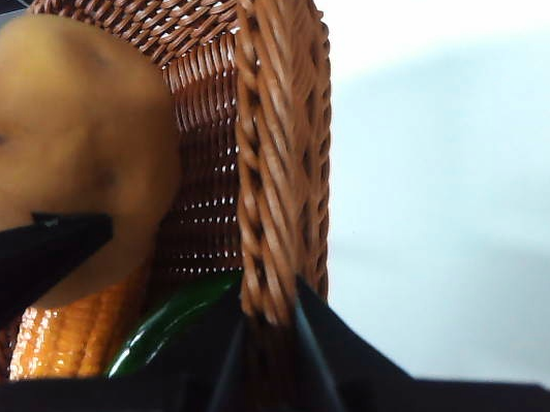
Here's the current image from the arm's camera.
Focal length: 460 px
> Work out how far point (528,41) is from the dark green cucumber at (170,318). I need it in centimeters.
30.2
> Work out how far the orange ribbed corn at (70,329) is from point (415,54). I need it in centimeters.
31.3
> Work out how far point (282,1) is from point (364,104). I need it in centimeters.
27.2
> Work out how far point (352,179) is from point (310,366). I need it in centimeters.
27.3
